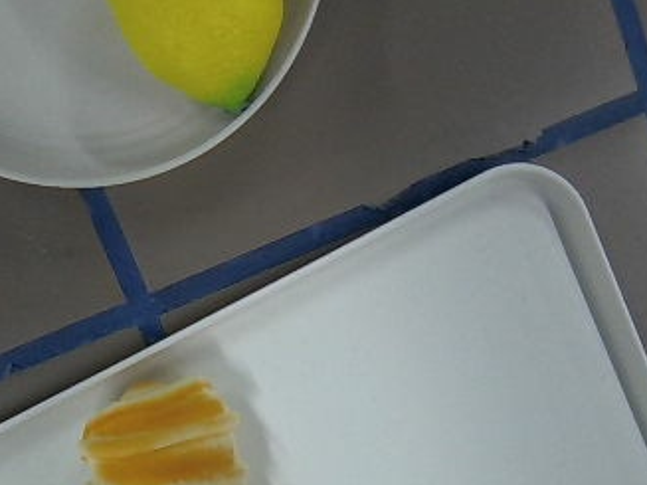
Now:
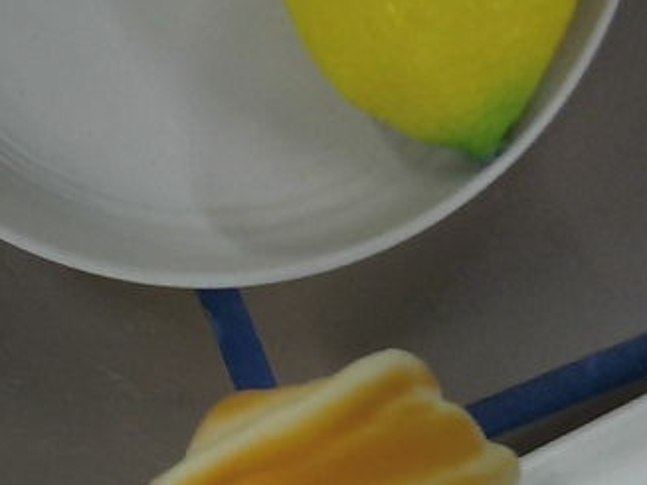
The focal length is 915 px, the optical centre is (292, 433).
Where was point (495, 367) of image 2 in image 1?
[258, 232]
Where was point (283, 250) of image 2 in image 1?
[125, 163]
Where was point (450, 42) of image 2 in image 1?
[202, 56]
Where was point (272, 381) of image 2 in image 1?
[124, 240]
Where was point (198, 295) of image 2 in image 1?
[79, 192]
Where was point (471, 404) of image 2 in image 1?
[245, 254]
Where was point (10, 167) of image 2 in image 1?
out of view
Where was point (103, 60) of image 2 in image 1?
[11, 42]
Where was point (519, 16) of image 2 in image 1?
[239, 41]
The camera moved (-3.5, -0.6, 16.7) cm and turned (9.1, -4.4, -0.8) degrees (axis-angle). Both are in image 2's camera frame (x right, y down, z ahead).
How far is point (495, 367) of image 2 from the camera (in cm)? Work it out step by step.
Match in image 1: (258, 232)
Lens distortion: small
With the camera's turn undone = (258, 232) rotated by (-9.1, 4.4, 0.8) degrees = (330, 380)
Parallax in x = 330 - 495 = -165 px
Pixels from centre = 330 - 292 = 38 px
Depth = (focal length · move right - pixels from centre · move ahead) / parallax = (915 · (-3.5) - 38 · 16.7) / (-165) = (-3202.5 - 634.6) / (-165) = -3837.1 / (-165) = 23.3 cm
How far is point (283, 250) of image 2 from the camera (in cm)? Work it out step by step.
Match in image 1: (125, 163)
Lens distortion: small
With the camera's turn undone = (125, 163) rotated by (-9.1, 4.4, 0.8) degrees = (204, 315)
Parallax in x = 204 - 283 = -79 px
Pixels from centre = 204 - 292 = -88 px
Depth = (focal length · move right - pixels from centre · move ahead) / parallax = (915 · (-3.5) - (-88) · 16.7) / (-79) = (-3202.5 - (-1469.6)) / (-79) = -1732.9 / (-79) = 21.9 cm
